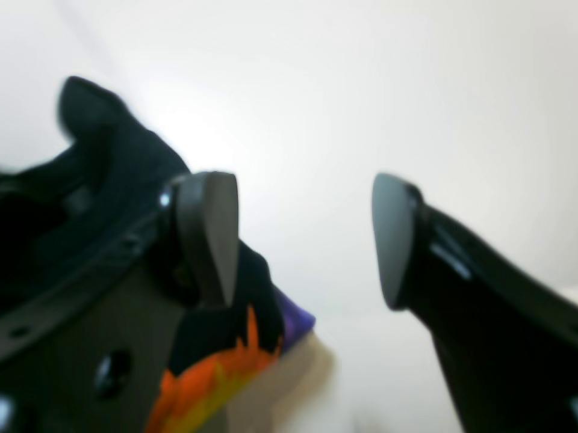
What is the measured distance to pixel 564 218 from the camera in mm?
247

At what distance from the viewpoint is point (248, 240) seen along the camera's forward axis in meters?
0.245

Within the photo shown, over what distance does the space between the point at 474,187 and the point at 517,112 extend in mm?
92

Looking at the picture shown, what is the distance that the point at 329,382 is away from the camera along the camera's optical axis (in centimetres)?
21.0

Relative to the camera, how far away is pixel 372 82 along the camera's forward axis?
297 millimetres

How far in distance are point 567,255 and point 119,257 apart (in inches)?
11.66

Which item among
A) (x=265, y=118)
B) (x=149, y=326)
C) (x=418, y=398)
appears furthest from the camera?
(x=265, y=118)

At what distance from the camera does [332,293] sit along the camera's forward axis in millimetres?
231

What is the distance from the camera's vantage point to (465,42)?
0.313m

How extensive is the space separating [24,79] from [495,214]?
41.7 cm

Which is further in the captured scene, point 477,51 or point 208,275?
point 477,51

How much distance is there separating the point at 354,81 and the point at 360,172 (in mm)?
94

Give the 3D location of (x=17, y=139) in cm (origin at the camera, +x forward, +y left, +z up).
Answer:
(28.0, 22.3, 6.3)

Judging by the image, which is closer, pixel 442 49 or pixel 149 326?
pixel 149 326

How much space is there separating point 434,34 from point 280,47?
15.3 centimetres

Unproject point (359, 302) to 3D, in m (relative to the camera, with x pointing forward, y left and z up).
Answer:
(0.228, -0.050, -0.060)

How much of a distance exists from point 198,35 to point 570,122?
0.349 meters

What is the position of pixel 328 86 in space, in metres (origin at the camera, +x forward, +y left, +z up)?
(0.295, -0.036, 0.116)

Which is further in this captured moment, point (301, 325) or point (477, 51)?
point (477, 51)

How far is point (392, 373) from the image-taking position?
21.2 cm

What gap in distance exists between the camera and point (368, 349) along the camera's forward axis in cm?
21.7

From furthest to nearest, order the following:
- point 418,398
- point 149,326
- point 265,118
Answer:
1. point 265,118
2. point 418,398
3. point 149,326

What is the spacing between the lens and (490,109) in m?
0.285
